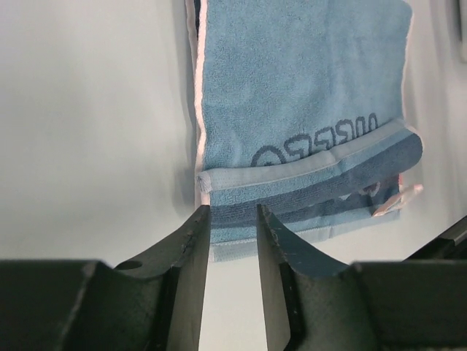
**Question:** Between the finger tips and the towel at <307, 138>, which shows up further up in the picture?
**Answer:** The towel at <307, 138>.

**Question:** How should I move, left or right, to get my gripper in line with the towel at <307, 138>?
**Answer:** Right.

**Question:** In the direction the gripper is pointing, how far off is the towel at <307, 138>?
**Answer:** Approx. 98 mm.

